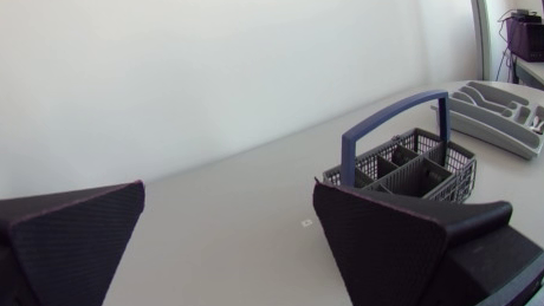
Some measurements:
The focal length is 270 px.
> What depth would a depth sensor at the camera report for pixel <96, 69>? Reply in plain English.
The camera sees pixel <96, 69> at a depth of 58.4 centimeters.
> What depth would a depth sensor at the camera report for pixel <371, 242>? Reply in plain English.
The camera sees pixel <371, 242> at a depth of 7.6 centimeters.
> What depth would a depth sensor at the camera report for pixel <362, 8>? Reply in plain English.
The camera sees pixel <362, 8> at a depth of 78.6 centimeters.
